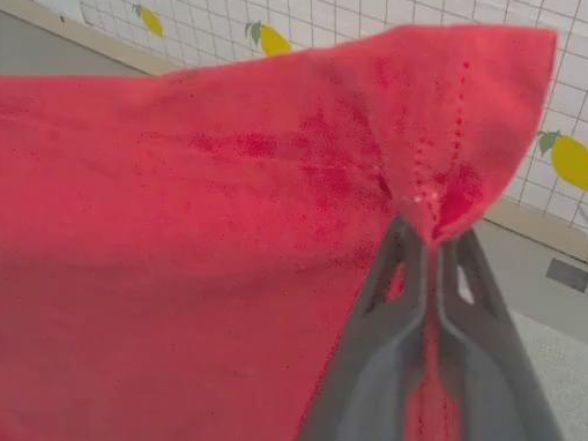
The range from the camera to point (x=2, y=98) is 7 in.
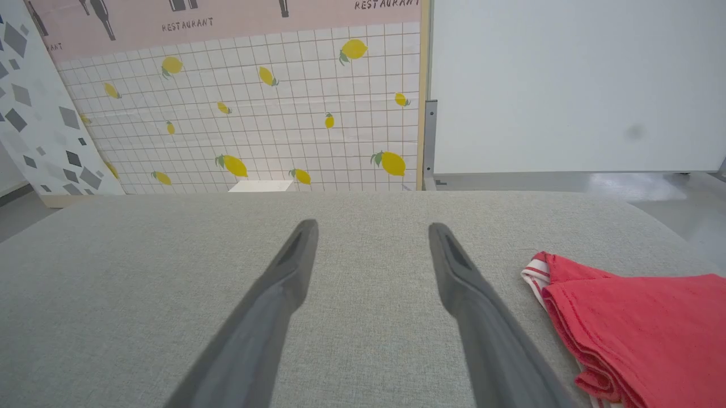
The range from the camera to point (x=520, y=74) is 37 in.
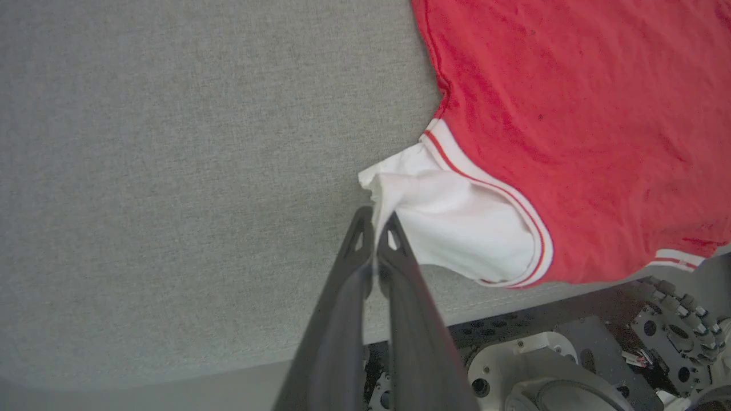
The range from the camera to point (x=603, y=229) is 8 in.
